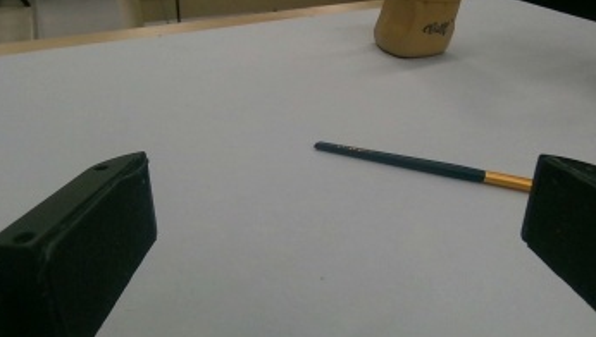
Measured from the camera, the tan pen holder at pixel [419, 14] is 37 cm away.
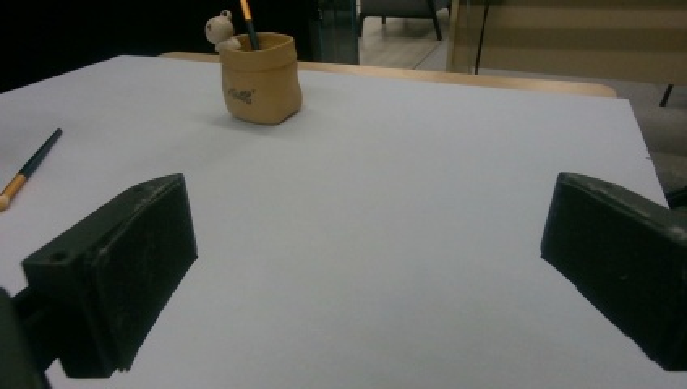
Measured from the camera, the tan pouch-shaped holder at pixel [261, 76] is 34 cm away.
